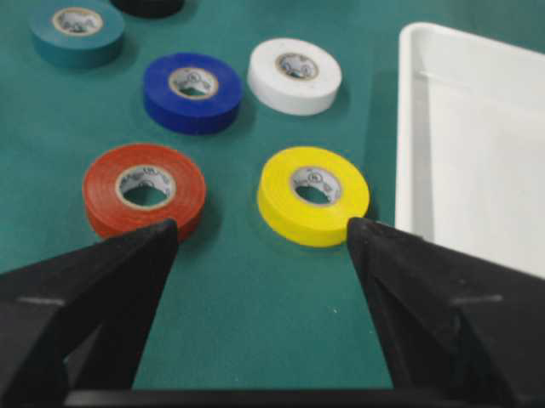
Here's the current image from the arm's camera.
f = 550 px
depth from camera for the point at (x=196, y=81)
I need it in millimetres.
~434 mm.
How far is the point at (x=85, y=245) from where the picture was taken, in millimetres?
~331 mm.
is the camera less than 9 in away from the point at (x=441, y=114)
No.
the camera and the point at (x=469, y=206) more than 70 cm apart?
No.
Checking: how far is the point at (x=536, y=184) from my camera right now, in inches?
~17.3 in.
